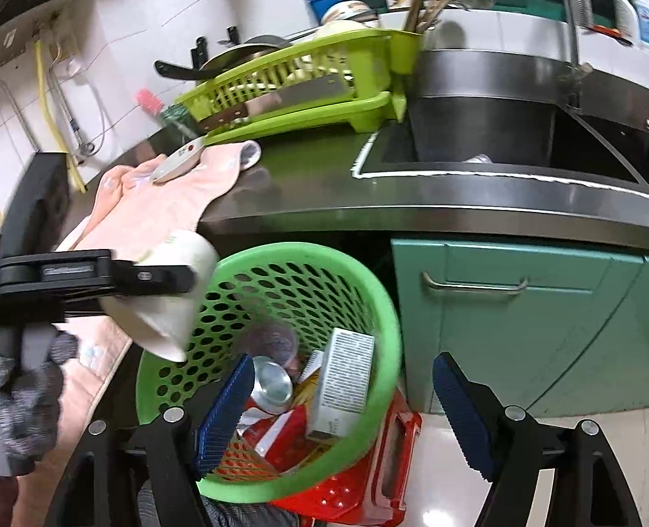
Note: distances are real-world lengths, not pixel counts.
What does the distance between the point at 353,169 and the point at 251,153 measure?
0.679 ft

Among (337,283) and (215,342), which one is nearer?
(337,283)

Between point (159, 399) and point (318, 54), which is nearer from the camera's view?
point (159, 399)

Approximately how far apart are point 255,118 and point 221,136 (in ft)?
0.293

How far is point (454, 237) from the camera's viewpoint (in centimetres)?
28.5

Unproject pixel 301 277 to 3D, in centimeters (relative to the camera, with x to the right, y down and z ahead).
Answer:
(-2.7, 1.7, 33.8)

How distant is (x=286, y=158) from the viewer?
1.476 ft

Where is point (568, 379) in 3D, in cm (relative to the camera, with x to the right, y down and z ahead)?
(48.9, 22.6, 38.9)

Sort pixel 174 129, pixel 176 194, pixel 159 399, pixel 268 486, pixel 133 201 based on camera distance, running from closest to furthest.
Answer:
pixel 268 486, pixel 159 399, pixel 176 194, pixel 133 201, pixel 174 129

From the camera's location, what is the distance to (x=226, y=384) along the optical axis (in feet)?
0.291

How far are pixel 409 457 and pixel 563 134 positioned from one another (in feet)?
2.754

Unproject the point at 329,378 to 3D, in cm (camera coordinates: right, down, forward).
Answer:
(0.3, 10.2, 24.4)

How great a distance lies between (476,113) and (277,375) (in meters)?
0.670

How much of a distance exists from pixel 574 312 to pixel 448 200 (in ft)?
0.822

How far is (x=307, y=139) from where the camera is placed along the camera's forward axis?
496 mm

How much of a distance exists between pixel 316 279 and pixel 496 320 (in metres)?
0.250

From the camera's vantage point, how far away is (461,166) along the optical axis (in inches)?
11.63

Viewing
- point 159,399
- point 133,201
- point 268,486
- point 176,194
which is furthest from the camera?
point 133,201

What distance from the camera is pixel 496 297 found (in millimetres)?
313

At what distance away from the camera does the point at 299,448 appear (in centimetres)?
25.3

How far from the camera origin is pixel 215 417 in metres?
0.074

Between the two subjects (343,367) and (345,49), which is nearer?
(343,367)

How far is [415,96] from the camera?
0.583 meters
